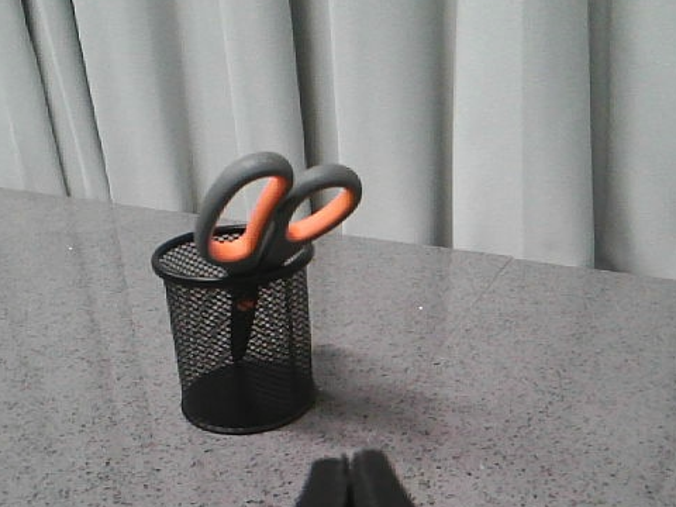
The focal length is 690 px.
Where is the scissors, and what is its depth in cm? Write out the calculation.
Location: (269, 241)
Edges: (200, 255), (327, 163)
Span in pixels = √((327 - 200)² + (255 - 163)²) = 157 px
True span ≈ 7.8 cm
Distance from the camera = focal length · true span / span in pixels = 690 · 7.8 / 157 = 34.3 cm
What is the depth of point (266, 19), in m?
0.661
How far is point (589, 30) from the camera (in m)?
0.560
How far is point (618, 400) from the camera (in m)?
0.415
